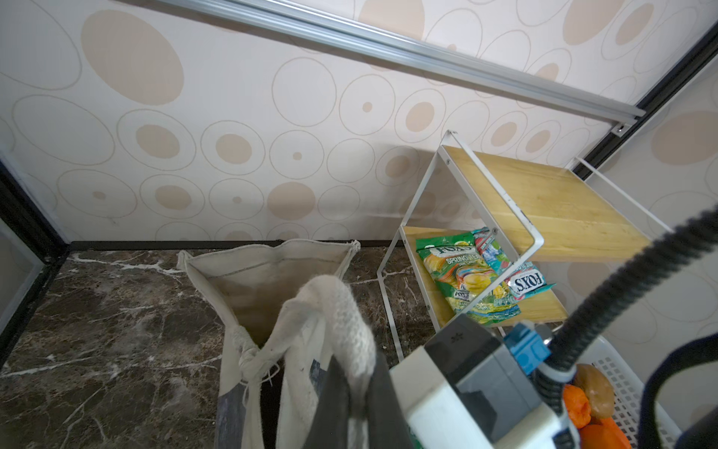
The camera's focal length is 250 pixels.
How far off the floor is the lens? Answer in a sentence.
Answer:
The camera is at 19.1 inches.
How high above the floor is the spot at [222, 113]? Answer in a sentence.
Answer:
It's 10.5 inches up.
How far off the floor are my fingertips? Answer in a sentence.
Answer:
The drop is 15.2 inches.
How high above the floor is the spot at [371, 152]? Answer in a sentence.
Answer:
It's 9.1 inches up.
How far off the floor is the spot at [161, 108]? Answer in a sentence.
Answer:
Its height is 10.3 inches.
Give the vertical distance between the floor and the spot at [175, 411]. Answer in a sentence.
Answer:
It's 0.0 inches up.
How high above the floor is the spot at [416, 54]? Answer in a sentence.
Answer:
It's 16.4 inches up.
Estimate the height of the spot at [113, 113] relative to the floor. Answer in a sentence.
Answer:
Its height is 9.6 inches.
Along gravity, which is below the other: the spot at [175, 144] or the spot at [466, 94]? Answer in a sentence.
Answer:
The spot at [175, 144] is lower.
